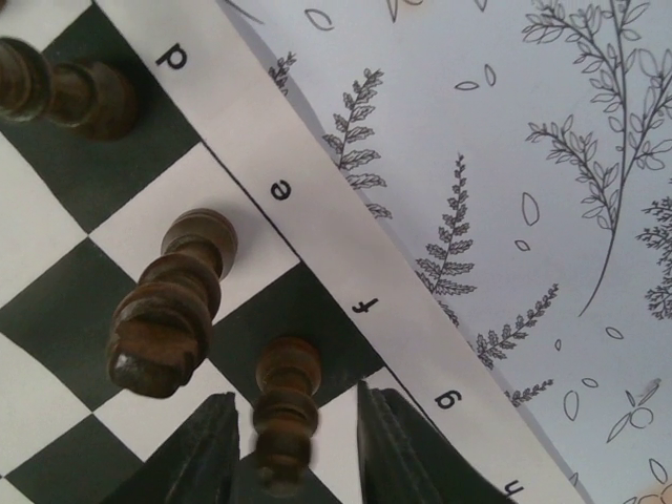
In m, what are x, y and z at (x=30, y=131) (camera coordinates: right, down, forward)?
(-0.071, -0.028, 0.098)

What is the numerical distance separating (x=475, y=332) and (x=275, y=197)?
6.4cm

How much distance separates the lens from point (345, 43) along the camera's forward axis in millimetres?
101

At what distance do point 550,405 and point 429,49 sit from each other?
0.101 meters

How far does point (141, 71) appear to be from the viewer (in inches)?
3.82

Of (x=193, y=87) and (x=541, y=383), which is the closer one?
(x=193, y=87)

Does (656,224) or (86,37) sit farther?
(656,224)

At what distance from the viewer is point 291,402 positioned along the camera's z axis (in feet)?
0.302

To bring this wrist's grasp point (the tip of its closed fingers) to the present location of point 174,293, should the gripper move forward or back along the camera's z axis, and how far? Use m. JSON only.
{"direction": "back", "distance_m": 0.029}

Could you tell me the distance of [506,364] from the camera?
0.414ft

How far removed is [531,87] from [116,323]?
0.329 feet

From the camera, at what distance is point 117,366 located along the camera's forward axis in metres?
0.059

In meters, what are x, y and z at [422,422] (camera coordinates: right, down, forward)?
(0.014, 0.028, 0.076)

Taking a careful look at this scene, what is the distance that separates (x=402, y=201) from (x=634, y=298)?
68 millimetres

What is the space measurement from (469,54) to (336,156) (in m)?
0.037

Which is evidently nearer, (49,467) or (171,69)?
(171,69)

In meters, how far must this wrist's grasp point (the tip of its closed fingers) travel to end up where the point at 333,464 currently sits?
0.044

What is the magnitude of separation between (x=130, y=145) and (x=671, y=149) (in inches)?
5.02

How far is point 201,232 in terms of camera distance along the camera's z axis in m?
0.097

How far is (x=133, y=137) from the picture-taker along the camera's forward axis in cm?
10.0

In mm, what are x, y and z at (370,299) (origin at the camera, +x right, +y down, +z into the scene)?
(8, 12, 116)

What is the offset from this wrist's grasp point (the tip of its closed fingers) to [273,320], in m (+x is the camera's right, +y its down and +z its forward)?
(-0.010, -0.017, 0.021)

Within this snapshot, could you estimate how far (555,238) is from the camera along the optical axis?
11.7 cm

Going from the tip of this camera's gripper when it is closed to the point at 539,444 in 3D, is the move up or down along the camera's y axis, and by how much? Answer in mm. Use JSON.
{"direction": "down", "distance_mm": 20}

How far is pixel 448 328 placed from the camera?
120 millimetres
